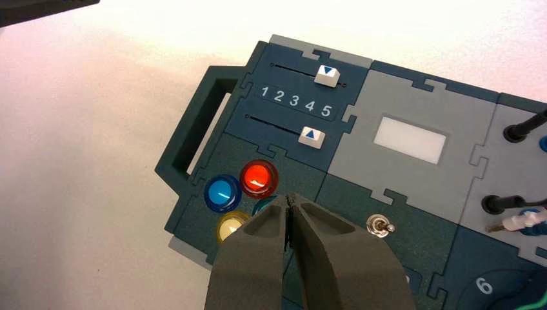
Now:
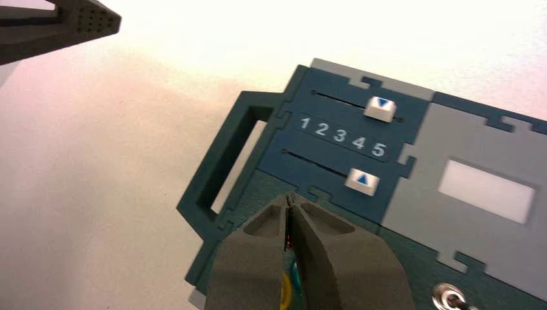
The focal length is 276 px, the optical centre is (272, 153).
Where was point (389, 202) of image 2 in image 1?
[334, 153]
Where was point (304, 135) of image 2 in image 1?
[264, 102]
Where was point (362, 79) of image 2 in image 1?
[313, 52]
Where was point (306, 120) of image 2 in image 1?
[266, 89]
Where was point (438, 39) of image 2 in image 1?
[389, 16]
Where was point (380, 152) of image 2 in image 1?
[327, 113]
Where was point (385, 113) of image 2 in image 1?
[330, 79]
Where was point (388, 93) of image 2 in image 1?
[334, 62]
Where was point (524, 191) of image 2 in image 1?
[438, 138]
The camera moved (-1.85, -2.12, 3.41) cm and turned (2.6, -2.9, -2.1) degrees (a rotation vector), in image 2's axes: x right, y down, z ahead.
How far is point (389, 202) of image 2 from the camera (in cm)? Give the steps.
Same point in image 1: (334, 153)
Lens distortion: small
Without the rotation = (334, 153) rotated by (-2.6, 2.9, 2.1) degrees = (349, 168)
Parallax in x = 349 - 389 = -40 px
Pixels from centre = 349 - 272 = 77 px
Depth = (focal length * move right - pixels from centre * move ahead) / parallax = (276 * (-1.85) - 77 * 3.41) / (-40) = (-510.6 - 262.57) / (-40) = -773.17 / (-40) = 19.3 cm
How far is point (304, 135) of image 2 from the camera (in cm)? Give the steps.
Same point in image 1: (264, 102)
Lens distortion: small
Without the rotation = (264, 102) rotated by (-2.6, 2.9, 2.1) degrees = (280, 115)
Parallax in x = 280 - 304 = -24 px
Pixels from centre = 280 - 272 = 8 px
Depth = (focal length * move right - pixels from centre * move ahead) / parallax = (276 * (-1.85) - 8 * 3.41) / (-24) = (-510.6 - 27.28) / (-24) = -537.88 / (-24) = 22.4 cm
